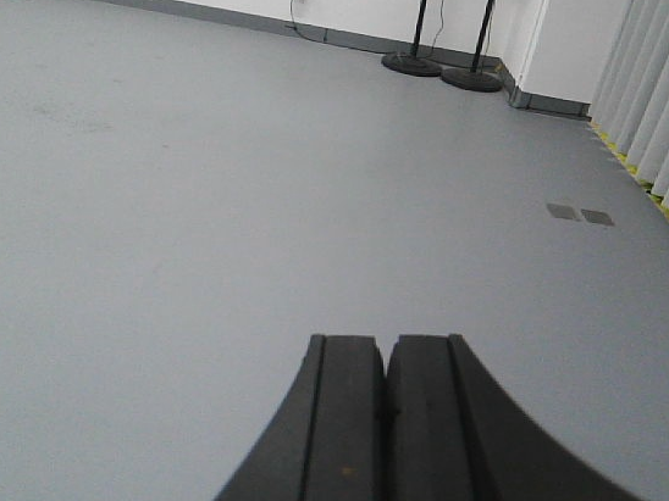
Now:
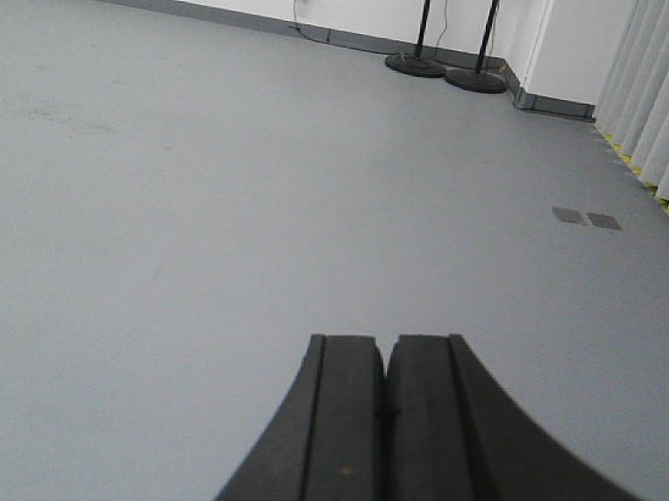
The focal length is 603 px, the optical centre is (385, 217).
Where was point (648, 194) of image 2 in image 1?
[642, 191]
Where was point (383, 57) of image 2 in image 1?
[380, 57]
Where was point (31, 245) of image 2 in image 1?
[32, 241]
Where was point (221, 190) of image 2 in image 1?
[219, 188]
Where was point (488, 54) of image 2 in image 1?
[484, 53]
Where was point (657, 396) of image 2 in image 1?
[648, 388]
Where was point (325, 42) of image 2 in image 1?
[322, 41]
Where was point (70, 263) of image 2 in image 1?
[71, 259]
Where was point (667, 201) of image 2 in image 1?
[660, 197]
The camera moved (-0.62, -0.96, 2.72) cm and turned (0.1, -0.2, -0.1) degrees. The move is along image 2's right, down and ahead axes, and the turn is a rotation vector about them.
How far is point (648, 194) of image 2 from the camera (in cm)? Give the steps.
In image 1: (642, 191)
Lens distortion: small
Corrected for the turn = (642, 191) rotated by (-0.1, 0.2, 0.1) degrees = (645, 192)
Shift in x = 645 − 648 = -3 px, too small to triangulate
Estimated depth ≈ 266.5 cm
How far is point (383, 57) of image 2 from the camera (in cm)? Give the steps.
In image 1: (380, 57)
Lens distortion: small
Corrected for the turn = (380, 57) rotated by (-0.1, 0.2, 0.1) degrees = (382, 58)
Shift in x = 382 − 383 = -1 px, too small to triangulate
Estimated depth ≈ 399.9 cm
